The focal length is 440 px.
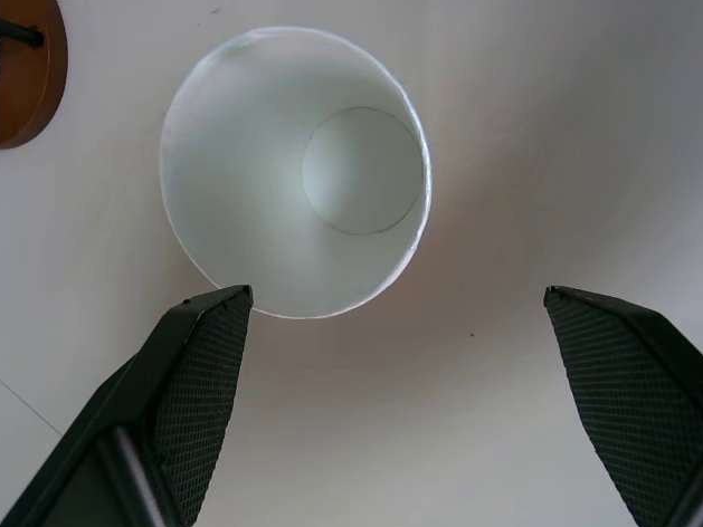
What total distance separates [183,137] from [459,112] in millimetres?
118

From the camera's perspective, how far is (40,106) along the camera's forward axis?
222 mm

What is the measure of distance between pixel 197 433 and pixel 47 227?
0.789 ft

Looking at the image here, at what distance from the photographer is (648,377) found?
6.7 centimetres

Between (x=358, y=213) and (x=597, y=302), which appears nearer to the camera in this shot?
(x=597, y=302)

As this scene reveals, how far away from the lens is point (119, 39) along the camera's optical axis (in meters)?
0.213

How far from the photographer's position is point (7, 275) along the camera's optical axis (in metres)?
0.268

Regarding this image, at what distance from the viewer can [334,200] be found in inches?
7.65

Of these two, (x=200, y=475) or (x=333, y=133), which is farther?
(x=333, y=133)

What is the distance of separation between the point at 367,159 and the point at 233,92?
75 mm

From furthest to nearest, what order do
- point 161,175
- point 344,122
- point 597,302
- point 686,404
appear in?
point 344,122
point 161,175
point 597,302
point 686,404

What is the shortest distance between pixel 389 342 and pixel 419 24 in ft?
0.460

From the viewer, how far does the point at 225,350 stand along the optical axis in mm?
85

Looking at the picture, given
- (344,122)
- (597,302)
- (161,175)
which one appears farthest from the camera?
(344,122)

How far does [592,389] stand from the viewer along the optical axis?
0.084 m

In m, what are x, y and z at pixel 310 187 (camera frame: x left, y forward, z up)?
(0.018, 0.193, 0.034)

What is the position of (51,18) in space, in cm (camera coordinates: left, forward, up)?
(14.5, 21.1, 11.9)

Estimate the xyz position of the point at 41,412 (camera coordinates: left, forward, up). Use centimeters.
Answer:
(21.2, 29.6, -10.2)

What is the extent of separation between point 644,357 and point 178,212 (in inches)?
4.41

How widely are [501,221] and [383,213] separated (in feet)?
0.167

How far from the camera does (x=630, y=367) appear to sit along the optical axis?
0.237 ft

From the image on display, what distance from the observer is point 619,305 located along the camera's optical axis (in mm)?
81

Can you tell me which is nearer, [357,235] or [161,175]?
[161,175]
